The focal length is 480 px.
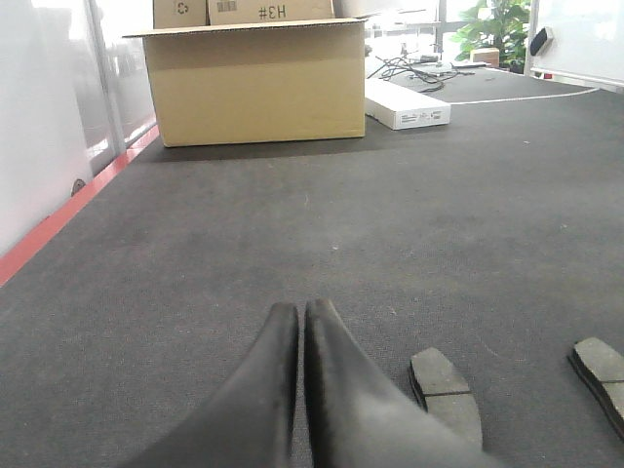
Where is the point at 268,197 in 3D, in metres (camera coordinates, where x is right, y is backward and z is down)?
(-0.053, -0.755, -0.024)

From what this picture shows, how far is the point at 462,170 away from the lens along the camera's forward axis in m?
0.818

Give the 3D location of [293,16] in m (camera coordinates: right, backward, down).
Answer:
(-0.018, -1.016, -0.414)

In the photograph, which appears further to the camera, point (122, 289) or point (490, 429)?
point (122, 289)

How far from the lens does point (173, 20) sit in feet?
3.364

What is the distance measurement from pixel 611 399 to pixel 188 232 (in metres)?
0.493

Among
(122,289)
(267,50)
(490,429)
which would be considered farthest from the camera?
(267,50)

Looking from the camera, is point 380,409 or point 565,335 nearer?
point 380,409

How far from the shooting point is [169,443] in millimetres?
64

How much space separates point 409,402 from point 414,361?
30.6cm

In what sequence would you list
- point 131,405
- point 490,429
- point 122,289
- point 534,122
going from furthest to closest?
point 534,122 → point 122,289 → point 131,405 → point 490,429

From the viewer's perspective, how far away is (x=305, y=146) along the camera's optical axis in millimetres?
1037

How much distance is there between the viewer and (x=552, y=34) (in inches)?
67.58

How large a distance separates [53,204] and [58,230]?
0.127m

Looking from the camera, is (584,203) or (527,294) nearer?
(527,294)

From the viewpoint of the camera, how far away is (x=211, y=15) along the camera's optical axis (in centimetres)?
102.6

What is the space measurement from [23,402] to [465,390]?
32.5 cm

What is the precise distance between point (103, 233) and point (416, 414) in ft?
2.152

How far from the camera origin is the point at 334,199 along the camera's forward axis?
72.7 cm

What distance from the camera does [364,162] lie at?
0.898 meters

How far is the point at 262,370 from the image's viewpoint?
0.086 metres

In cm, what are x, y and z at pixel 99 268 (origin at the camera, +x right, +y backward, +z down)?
(-23.5, -56.1, 6.6)

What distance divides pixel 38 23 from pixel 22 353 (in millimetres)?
637
